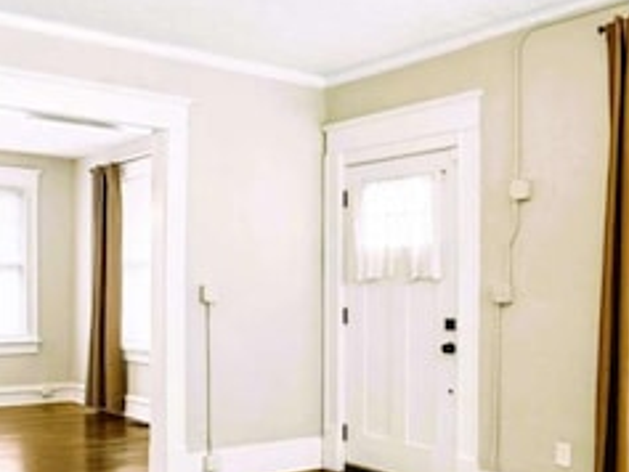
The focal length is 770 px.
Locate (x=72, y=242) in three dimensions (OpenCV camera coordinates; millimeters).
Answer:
(-2752, 78, 8406)

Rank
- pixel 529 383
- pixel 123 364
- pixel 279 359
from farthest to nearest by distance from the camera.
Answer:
pixel 123 364 → pixel 279 359 → pixel 529 383

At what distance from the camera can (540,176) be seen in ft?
14.6

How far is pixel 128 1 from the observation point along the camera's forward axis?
13.1 ft

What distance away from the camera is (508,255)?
4547 mm

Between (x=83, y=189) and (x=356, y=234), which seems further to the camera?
(x=83, y=189)

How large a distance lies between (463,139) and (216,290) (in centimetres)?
176

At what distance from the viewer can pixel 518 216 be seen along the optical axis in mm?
4522

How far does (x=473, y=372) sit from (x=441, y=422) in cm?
42

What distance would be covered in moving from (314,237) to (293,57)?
126 centimetres

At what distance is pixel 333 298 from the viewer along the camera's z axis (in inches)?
218

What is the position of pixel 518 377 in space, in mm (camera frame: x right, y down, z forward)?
(1093, 800, 4437)

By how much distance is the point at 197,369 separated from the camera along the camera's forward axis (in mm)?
4810

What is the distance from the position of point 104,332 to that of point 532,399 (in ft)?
15.2

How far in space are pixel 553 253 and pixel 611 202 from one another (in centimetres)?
45

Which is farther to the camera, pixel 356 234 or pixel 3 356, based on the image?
pixel 3 356

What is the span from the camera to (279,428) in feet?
17.2

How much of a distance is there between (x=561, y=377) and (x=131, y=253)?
187 inches

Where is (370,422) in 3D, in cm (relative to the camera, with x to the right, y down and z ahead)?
(35, 127, 523)

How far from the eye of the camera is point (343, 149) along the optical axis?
5.53 metres

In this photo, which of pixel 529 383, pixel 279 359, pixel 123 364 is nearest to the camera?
pixel 529 383

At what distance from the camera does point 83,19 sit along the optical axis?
13.9 ft

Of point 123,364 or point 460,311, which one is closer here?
point 460,311
